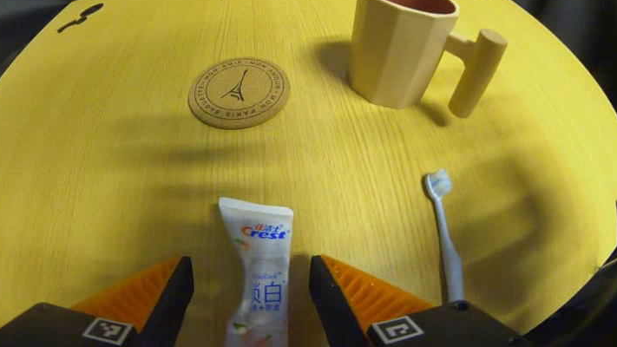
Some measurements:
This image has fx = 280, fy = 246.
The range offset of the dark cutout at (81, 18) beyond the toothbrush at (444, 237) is 5.4 in.
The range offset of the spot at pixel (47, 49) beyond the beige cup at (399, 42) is 3.9 in.
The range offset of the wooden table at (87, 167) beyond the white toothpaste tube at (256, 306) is 2.1 in.
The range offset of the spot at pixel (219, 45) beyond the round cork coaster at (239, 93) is 1.5 in.
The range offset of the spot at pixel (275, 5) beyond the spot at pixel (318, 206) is 5.0 in.
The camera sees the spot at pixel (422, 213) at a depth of 7.0 in.
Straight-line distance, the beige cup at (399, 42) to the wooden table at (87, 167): 10.3 in.
